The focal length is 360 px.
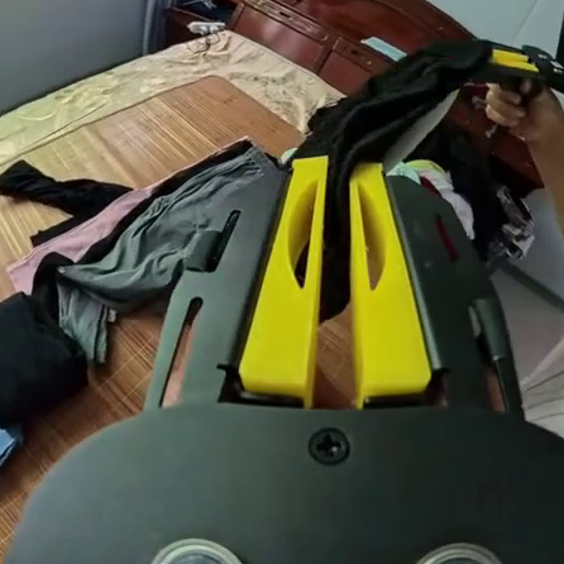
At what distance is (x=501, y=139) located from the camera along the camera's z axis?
105.1cm

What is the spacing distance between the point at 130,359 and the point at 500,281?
68.68 inches

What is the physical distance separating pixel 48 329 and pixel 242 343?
0.64 metres

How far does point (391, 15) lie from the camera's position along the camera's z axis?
1.08 m

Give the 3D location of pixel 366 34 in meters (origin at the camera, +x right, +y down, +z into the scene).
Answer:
(0.327, -0.971, 1.159)

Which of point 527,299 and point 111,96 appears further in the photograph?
point 527,299

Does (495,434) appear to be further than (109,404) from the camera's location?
No

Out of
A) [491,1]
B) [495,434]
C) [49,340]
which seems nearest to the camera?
[495,434]

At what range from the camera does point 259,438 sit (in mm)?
58

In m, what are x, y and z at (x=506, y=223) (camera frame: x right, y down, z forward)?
(0.773, -0.163, 1.075)

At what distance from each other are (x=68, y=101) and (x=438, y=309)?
124.6 cm

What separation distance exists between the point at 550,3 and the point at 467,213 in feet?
2.60

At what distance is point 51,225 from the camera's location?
73.8cm

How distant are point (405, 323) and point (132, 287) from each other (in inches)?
26.75

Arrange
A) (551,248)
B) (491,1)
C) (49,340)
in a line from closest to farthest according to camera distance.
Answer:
1. (49,340)
2. (491,1)
3. (551,248)

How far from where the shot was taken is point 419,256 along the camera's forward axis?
8.3 centimetres

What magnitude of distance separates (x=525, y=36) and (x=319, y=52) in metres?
0.82

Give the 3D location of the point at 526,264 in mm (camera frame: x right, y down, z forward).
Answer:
(1259, -14, 1606)

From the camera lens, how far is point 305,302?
3.16 inches

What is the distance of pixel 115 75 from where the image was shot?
41.79 inches

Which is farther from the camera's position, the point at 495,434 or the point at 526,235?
the point at 526,235

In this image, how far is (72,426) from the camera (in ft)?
1.91

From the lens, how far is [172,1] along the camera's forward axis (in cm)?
146.0
